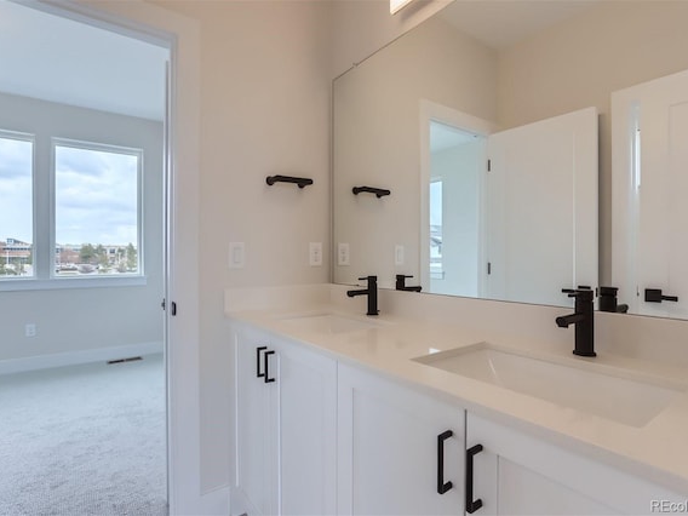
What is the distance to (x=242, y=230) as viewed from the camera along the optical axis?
173 centimetres

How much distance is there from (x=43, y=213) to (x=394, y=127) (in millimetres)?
3784

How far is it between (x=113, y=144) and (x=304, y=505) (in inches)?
170

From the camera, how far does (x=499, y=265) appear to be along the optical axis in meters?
1.33

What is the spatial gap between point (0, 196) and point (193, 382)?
3510mm

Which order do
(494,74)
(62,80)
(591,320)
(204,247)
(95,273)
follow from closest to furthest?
(591,320), (494,74), (204,247), (62,80), (95,273)

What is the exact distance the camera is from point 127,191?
427 centimetres

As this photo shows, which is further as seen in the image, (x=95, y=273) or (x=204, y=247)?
(x=95, y=273)

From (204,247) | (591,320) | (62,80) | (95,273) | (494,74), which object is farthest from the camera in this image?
(95,273)

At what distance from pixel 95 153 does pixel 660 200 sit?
4776 millimetres

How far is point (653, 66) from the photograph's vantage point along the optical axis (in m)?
0.99

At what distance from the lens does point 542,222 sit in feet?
4.06

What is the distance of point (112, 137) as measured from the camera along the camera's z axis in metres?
4.11

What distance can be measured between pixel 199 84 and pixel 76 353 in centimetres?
365

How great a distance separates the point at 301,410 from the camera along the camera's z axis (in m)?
1.18

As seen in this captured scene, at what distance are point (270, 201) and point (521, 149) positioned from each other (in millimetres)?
1094

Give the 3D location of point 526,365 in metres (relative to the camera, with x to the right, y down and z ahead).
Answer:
(0.51, 0.30, 1.06)

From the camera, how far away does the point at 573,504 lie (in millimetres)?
579

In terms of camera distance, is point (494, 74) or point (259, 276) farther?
point (259, 276)

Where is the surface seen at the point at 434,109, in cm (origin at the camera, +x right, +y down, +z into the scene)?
(37, -61, 157)

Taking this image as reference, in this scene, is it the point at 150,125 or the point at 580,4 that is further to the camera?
the point at 150,125

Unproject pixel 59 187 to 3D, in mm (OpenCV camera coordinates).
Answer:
(-2922, -728, 3867)

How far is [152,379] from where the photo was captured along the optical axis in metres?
3.47
